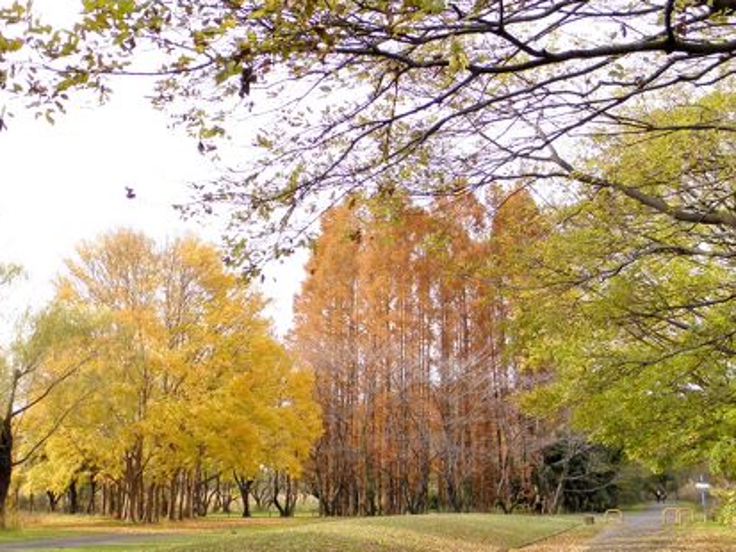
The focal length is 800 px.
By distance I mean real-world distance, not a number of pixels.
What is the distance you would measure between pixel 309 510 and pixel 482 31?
55.0 metres

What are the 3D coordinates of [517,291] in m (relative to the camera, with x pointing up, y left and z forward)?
(-0.19, -2.01, 11.18)

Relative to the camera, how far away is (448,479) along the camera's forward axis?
126 feet

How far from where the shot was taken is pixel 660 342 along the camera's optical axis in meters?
14.9

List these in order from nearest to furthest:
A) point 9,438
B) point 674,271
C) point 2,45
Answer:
point 2,45, point 674,271, point 9,438

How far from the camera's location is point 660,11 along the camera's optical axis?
4.75 m

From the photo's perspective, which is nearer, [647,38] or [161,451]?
[647,38]

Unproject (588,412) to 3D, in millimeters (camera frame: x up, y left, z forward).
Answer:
(-2533, -4099, 15679)

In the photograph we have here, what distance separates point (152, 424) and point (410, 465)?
54.1 ft

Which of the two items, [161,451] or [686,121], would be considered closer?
[686,121]

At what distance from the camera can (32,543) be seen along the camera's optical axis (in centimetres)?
1909

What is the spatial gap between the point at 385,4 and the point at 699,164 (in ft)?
16.8

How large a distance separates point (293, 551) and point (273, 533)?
4337 millimetres

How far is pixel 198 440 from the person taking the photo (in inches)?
1143

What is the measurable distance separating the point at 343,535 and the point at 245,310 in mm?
14264

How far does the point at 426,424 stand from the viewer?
128ft

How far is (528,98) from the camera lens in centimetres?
554

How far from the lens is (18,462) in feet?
87.2

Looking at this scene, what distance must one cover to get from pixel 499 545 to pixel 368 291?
716 inches

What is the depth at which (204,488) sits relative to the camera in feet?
175

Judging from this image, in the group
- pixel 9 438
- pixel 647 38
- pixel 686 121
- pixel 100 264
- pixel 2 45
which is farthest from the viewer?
pixel 100 264

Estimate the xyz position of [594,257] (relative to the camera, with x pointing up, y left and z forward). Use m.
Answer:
(0.24, -2.70, 9.95)

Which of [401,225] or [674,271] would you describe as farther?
[674,271]
